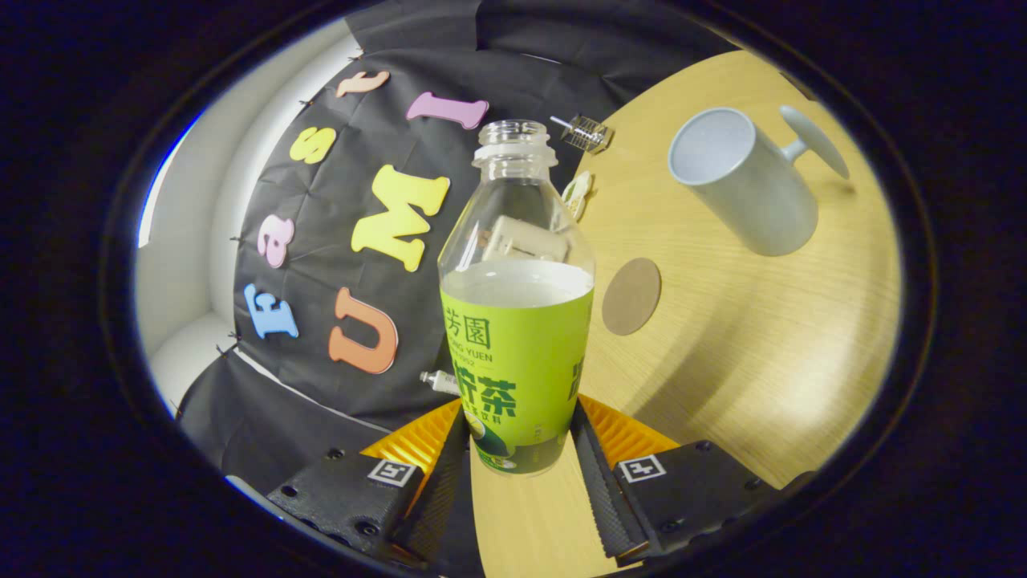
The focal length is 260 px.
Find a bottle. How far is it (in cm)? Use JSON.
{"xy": [515, 258], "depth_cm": 7.9}
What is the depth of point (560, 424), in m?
0.108
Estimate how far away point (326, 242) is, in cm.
67.7
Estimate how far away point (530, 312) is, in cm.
7.9
